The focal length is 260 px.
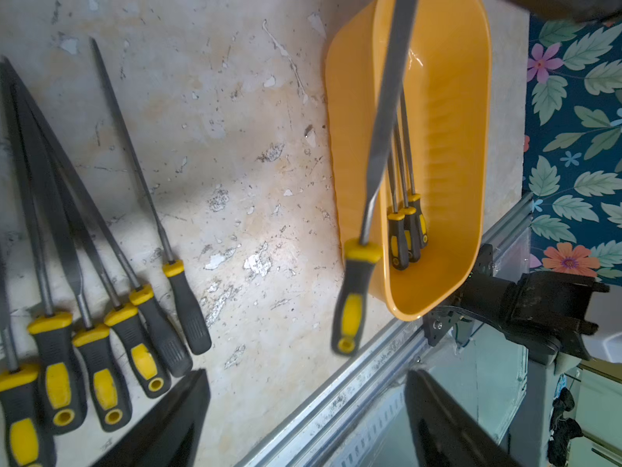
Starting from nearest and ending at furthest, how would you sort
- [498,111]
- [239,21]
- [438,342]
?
[239,21]
[438,342]
[498,111]

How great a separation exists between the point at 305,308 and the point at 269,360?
52 millimetres

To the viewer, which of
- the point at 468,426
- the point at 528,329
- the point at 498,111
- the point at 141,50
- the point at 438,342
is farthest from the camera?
the point at 498,111

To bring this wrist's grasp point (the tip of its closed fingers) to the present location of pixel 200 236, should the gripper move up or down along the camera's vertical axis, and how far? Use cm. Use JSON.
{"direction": "up", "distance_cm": 4.9}

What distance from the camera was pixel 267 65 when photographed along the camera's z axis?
0.626 ft

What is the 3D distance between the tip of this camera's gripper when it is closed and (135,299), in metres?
0.118

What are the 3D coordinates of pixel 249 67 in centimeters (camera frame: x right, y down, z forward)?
(-4.3, -10.9, 18.4)

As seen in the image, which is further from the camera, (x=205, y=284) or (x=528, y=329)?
(x=528, y=329)

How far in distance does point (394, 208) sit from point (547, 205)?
19.21 inches

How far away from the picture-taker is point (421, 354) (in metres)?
0.366

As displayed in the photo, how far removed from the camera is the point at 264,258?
212mm

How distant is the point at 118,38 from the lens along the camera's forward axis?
0.142 metres

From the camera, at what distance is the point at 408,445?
390 millimetres

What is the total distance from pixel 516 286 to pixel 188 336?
401 mm

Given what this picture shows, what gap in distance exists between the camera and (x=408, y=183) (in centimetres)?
29.9

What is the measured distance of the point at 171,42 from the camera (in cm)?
15.6

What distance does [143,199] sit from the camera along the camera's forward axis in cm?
15.9

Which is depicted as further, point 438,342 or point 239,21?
point 438,342

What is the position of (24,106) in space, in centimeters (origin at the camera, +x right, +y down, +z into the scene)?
(-13.7, -5.7, 12.5)

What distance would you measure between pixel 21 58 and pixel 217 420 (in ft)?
0.575

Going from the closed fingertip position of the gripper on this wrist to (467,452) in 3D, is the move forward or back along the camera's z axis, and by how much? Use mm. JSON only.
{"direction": "back", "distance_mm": 35}

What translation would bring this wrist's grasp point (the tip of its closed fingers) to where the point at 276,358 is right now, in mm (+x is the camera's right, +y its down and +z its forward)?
(-32, 54, 138)

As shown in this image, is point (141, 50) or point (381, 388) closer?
point (141, 50)

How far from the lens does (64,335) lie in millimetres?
139

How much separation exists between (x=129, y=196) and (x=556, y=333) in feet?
1.363

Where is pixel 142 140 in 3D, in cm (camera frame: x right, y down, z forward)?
(-9.9, -5.1, 15.5)

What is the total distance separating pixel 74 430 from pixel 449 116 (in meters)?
0.376
